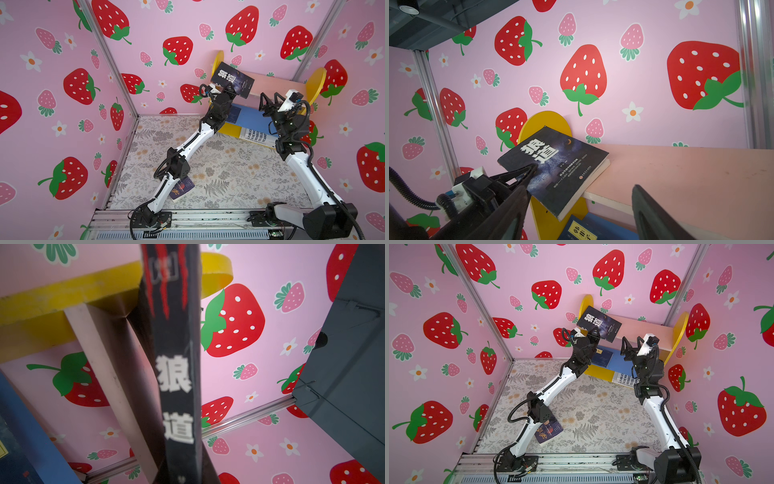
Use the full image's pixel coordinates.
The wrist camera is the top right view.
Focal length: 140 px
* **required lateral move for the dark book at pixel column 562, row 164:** left
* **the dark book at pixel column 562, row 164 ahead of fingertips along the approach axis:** 137 mm
